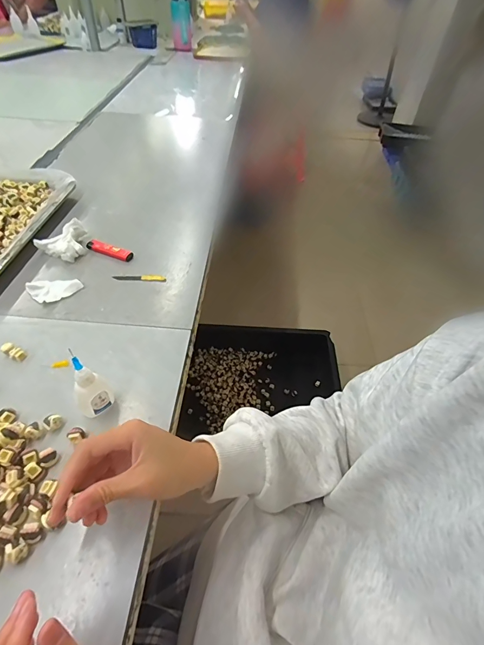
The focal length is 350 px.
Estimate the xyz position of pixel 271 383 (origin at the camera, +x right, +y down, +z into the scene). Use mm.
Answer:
(96, 200, 1126)

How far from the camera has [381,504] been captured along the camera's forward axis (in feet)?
1.016

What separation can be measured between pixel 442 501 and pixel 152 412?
0.280 meters

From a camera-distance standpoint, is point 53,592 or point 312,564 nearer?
point 53,592

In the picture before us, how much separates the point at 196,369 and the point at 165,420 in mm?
774

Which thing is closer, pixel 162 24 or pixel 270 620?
pixel 270 620

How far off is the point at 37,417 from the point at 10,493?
8.7cm

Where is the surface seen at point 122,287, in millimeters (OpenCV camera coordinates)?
(-178, -52, 515)

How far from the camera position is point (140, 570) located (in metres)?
0.292

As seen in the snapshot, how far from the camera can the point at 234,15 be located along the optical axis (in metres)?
1.981

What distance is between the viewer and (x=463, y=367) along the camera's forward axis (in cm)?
25.1

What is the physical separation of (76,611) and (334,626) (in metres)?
0.209

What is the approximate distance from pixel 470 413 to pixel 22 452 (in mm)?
384

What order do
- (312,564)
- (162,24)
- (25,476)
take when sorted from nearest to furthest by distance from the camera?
(25,476), (312,564), (162,24)

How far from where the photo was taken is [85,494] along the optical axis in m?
0.263

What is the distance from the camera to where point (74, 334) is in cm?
44.5

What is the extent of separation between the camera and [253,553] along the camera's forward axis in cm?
35.3

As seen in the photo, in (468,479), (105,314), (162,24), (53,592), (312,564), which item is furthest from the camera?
(162,24)

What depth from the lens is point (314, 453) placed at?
0.374 meters

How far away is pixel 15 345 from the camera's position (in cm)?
42.5

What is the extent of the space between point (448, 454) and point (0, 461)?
1.243 ft

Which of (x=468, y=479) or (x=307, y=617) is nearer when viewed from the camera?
(x=468, y=479)

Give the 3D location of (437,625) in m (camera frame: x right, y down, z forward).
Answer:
(0.136, 0.210, 0.240)
